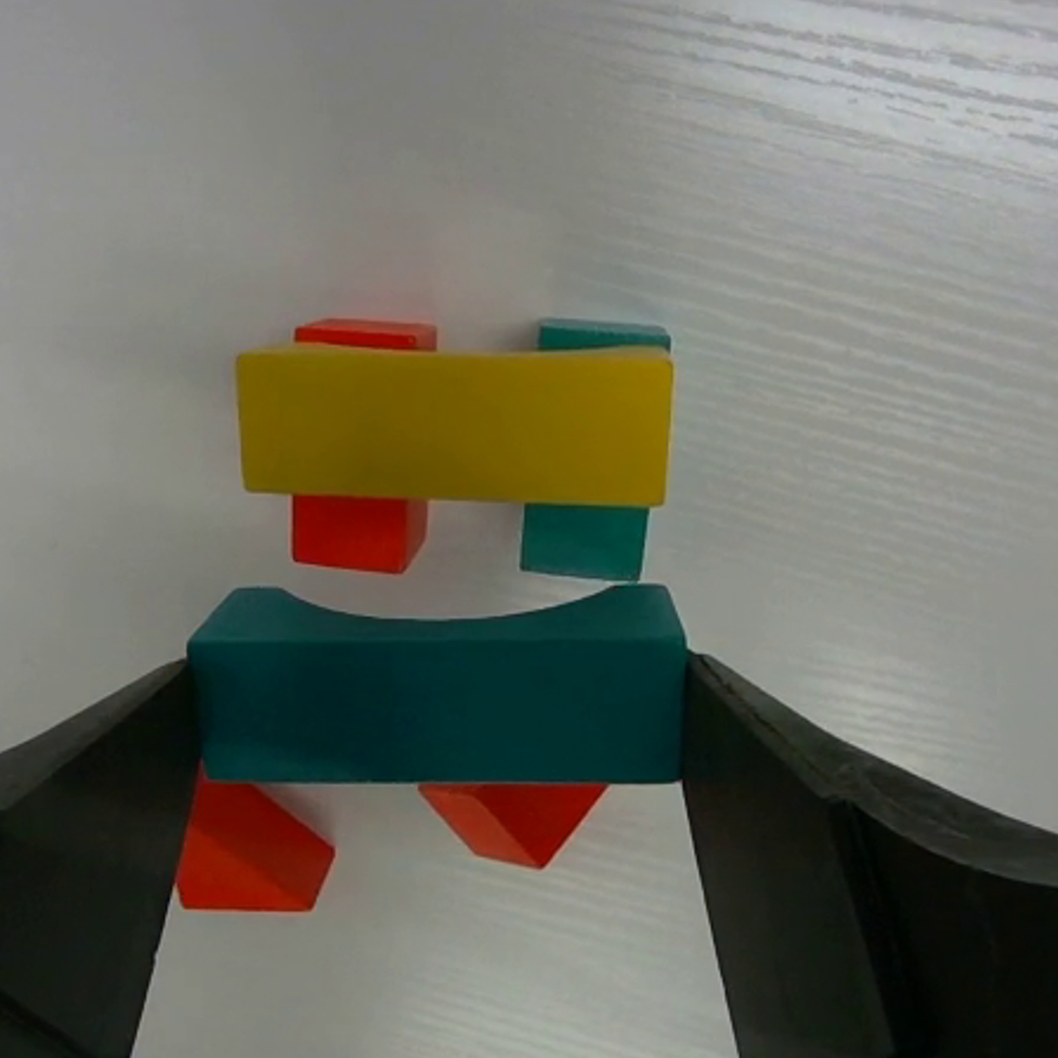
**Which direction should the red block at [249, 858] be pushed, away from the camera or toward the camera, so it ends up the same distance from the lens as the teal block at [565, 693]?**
toward the camera

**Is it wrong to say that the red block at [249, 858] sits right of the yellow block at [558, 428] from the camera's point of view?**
yes

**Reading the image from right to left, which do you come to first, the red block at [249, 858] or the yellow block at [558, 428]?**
the yellow block

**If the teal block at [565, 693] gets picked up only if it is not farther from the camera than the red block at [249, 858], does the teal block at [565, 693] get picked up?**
yes

